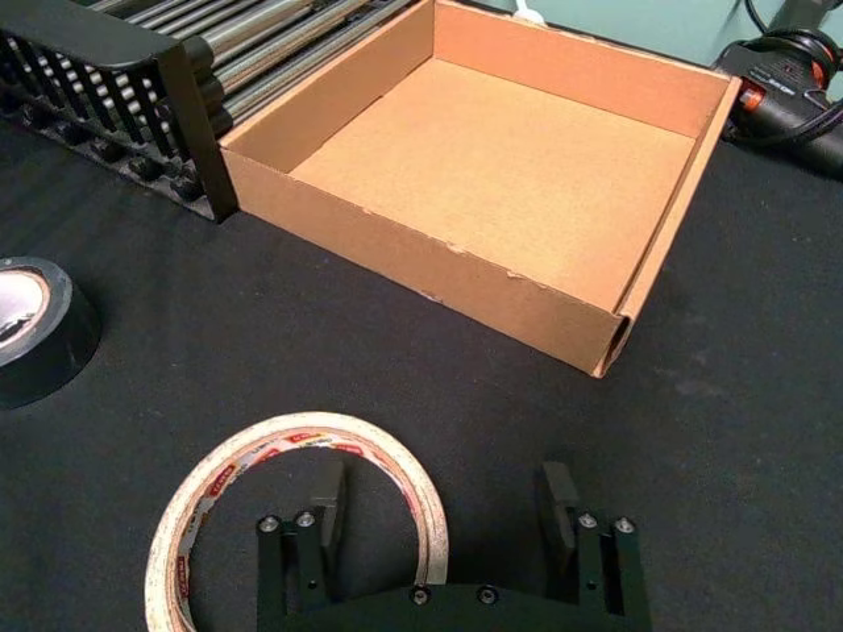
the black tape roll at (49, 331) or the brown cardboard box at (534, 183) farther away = The brown cardboard box.
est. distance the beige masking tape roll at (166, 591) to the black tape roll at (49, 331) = 107 mm.
